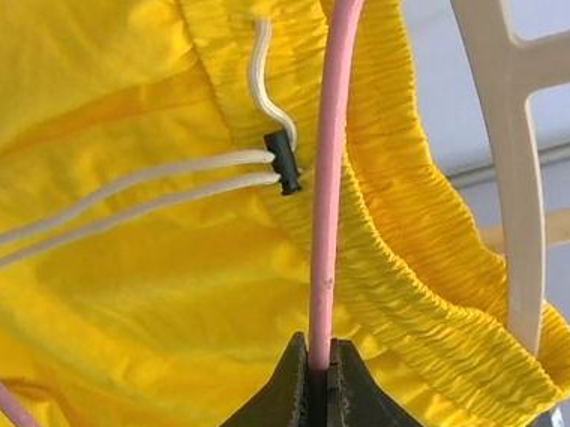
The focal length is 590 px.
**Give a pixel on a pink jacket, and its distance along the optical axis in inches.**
not in this picture

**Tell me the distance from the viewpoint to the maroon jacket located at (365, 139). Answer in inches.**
not in frame

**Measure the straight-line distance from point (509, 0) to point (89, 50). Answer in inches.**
15.7

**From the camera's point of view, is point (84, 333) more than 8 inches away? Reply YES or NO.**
YES

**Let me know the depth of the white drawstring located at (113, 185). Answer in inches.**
9.5

